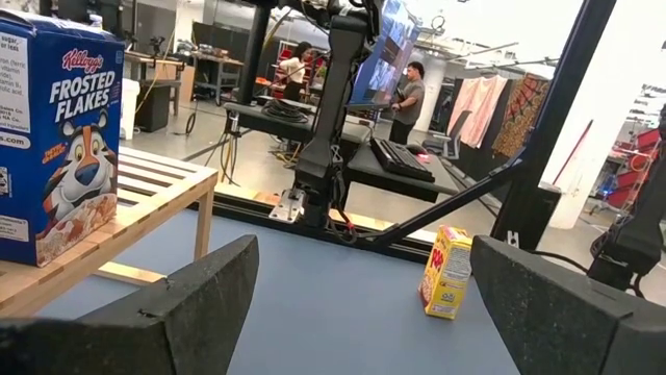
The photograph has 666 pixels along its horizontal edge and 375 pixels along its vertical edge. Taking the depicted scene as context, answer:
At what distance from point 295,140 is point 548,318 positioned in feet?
3.284

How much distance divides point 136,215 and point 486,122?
194.35 inches

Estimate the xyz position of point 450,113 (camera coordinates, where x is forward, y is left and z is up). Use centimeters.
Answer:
(483.5, -163.9, 111.3)

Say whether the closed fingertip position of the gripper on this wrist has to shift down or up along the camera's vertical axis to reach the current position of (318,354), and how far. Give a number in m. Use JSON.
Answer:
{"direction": "down", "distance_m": 0.171}

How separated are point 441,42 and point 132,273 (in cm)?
488.0

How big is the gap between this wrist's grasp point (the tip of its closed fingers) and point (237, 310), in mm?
43

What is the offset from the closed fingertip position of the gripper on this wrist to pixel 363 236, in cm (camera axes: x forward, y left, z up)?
(55.0, -4.4, -7.2)

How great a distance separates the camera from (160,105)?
12.840 feet

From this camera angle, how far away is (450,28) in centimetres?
443.3

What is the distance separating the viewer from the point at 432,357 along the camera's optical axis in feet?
1.393

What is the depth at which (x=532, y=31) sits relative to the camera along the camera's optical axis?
425.8 centimetres

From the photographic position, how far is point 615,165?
15.556 feet

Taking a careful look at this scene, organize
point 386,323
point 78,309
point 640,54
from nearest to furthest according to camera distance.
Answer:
1. point 78,309
2. point 386,323
3. point 640,54

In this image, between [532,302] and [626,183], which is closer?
[532,302]

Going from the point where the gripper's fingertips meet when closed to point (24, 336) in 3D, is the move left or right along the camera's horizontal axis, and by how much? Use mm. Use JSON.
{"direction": "left", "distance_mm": 43}

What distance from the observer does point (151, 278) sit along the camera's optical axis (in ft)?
1.412

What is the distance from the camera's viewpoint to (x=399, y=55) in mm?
1199

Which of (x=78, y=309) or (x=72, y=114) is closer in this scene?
(x=72, y=114)

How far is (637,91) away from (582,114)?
51.9cm

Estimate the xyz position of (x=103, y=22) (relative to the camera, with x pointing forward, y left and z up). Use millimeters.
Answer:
(3354, 2342, 1691)

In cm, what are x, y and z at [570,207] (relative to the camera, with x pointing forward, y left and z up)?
(369.0, -259.5, -19.1)

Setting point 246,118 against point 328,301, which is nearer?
point 328,301

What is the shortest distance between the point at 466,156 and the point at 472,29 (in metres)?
1.722

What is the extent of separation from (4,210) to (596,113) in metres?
4.404

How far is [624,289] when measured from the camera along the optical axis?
0.655 m

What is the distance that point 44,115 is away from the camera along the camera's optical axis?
15.7 cm

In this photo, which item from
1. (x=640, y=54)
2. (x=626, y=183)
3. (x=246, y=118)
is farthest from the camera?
(x=626, y=183)
